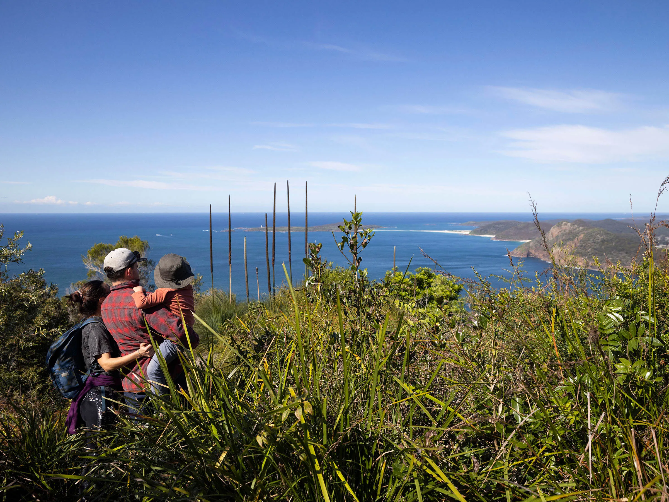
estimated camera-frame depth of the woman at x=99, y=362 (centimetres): 278
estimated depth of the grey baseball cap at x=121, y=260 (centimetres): 293
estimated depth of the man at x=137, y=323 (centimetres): 277
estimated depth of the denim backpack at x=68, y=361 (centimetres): 280
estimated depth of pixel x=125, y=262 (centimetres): 294
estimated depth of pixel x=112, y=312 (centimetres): 280
